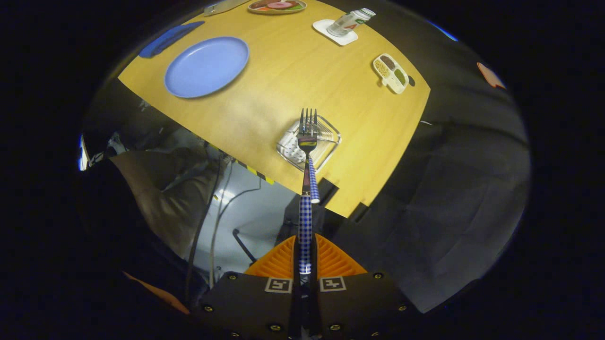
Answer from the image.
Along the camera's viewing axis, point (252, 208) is 96 cm out.
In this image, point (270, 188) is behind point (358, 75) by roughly 65 cm.
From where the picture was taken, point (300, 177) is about 35 cm away.
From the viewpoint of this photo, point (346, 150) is 36 cm away.
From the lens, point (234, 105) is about 27 cm away.
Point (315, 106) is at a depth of 31 cm.
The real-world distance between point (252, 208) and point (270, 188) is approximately 21 cm.
